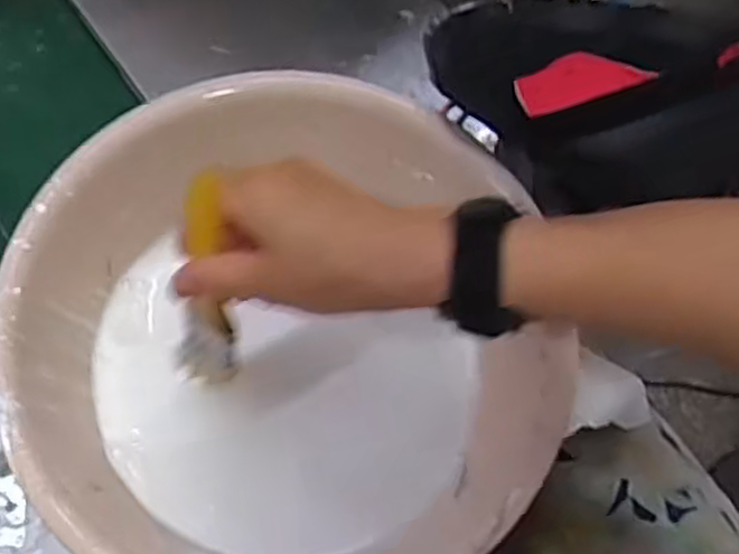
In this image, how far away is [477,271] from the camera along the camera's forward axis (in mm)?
354

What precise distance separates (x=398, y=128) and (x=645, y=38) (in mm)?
168

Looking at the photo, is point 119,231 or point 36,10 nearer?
point 119,231

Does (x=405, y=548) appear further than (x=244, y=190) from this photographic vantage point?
Yes

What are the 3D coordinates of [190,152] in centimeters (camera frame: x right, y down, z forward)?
(-11.4, -7.9, 50.1)

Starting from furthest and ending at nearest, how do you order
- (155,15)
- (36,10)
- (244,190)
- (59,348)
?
1. (155,15)
2. (36,10)
3. (59,348)
4. (244,190)

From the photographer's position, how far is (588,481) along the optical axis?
560mm

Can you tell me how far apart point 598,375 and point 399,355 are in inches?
5.29

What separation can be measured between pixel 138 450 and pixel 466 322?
0.808 feet

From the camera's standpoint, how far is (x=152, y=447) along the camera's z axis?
0.495 metres

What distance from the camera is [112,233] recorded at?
0.498 meters

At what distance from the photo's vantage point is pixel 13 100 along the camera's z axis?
0.639 metres

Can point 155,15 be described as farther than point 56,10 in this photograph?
Yes

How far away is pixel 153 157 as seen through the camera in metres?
0.487

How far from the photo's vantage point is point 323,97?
488 mm

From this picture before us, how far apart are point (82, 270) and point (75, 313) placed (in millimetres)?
28

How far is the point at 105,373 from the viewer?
0.501 m

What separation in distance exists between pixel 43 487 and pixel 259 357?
0.169 m

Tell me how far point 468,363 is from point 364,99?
17.7 cm

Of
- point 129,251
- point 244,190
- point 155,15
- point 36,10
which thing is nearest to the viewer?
point 244,190

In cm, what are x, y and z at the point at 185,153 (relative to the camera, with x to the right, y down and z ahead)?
(-11.7, -7.8, 50.0)

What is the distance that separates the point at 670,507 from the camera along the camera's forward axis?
54.8cm

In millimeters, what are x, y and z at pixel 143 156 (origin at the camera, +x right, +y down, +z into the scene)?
(-138, -74, 480)
